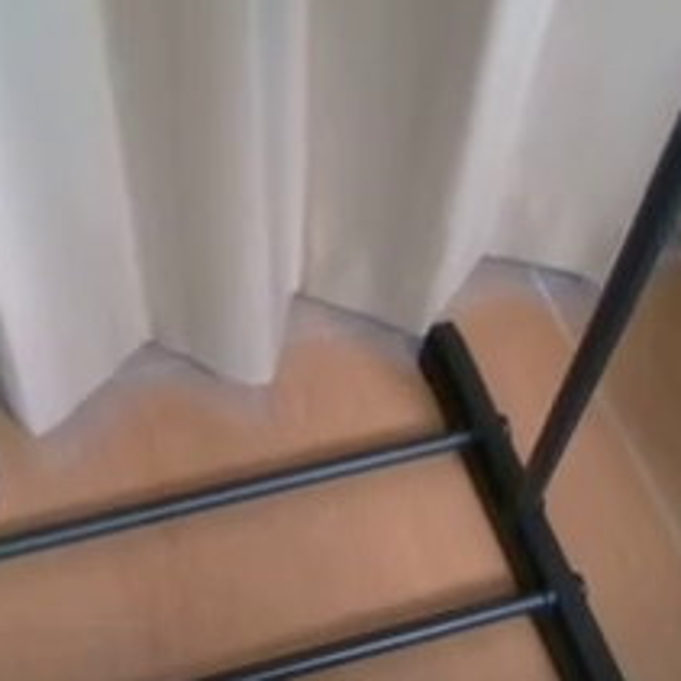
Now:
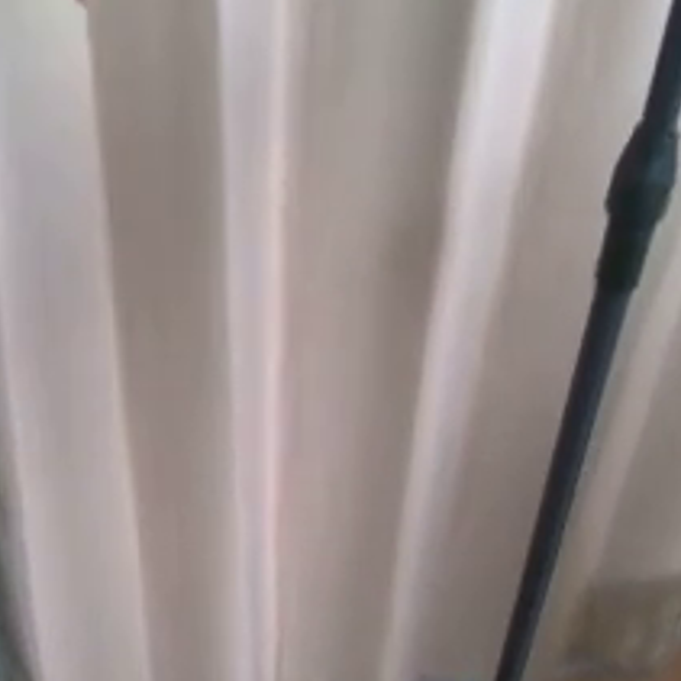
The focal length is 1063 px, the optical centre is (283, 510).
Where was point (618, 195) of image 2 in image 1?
out of view
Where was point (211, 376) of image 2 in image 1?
out of view
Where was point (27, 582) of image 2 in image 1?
out of view
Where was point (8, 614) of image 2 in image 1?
out of view
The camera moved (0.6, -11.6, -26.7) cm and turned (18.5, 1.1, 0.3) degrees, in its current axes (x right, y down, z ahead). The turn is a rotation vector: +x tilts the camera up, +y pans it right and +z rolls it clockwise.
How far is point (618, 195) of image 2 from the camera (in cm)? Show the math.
Match in image 1: out of view, so can't triangulate
Estimated depth: about 59.4 cm
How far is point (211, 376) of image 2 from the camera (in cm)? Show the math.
Match in image 1: out of view, so can't triangulate
Estimated depth: about 82.7 cm
